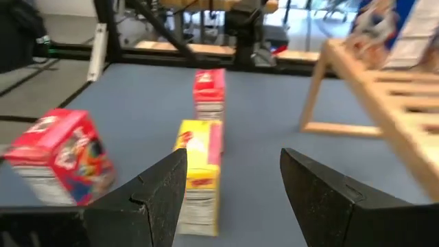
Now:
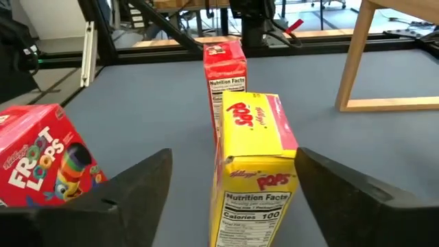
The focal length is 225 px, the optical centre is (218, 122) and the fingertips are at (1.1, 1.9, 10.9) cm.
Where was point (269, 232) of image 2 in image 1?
[211, 212]
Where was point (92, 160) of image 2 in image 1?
[104, 151]
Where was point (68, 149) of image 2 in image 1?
[90, 143]
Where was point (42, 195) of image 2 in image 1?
[74, 172]
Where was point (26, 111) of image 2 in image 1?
[66, 114]
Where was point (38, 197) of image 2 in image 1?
[71, 173]
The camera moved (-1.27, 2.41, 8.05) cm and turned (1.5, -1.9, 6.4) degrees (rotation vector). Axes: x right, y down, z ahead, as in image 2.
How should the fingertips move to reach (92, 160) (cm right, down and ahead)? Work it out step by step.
Match in image 1: (104, 151)
Lens distortion: small
Without the rotation = (104, 151) rotated by (-1.5, 1.9, -6.4) degrees = (117, 168)
Shift in x = 117 − 92 = 25 px
Pixels from centre = 117 − 218 = -101 px
Depth = (focal length × move right − pixels from centre × move ahead) ÷ shift = (225 × (-1.27) − (-101) × 8.05) ÷ 25 = (-285.75 − (-813.05)) ÷ 25 = 527.3 ÷ 25 = 21.1 cm
Right of the camera = (x − centre x) × depth ÷ focal length = (92 − 218) × 21.1 ÷ 225 = -11.8 cm
Down from the camera = (y − centre y) × depth ÷ focal length = (160 − 122) × 21.1 ÷ 225 = 3.6 cm
From the fingertips = (right, down, depth) − fingertips = (-11.8, 3.6, 21.1) − (1.1, 1.9, 10.9) = (-12.9, 1.7, 10.2) cm
If I closed now, would that point be between the fingertips? no
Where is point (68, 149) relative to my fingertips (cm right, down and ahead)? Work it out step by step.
Match in image 1: (90, 143)
Lens distortion: small
Without the rotation = (90, 143) rotated by (-1.5, 1.9, -6.4) degrees = (103, 162)
Shift in x = 103 − 68 = 35 px
Pixels from centre = 103 − 218 = -115 px
Depth = (focal length × move right − pixels from centre × move ahead) ÷ shift = (225 × (-1.27) − (-115) × 8.05) ÷ 35 = (-285.75 − (-925.75)) ÷ 35 = 640 ÷ 35 = 18.3 cm
Right of the camera = (x − centre x) × depth ÷ focal length = (68 − 218) × 18.3 ÷ 225 = -12.2 cm
Down from the camera = (y − centre y) × depth ÷ focal length = (149 − 122) × 18.3 ÷ 225 = 2.2 cm
From the fingertips = (right, down, depth) − fingertips = (-12.2, 2.2, 18.3) − (1.1, 1.9, 10.9) = (-13.3, 0.3, 7.4) cm
If I closed now, would that point be between the fingertips? no
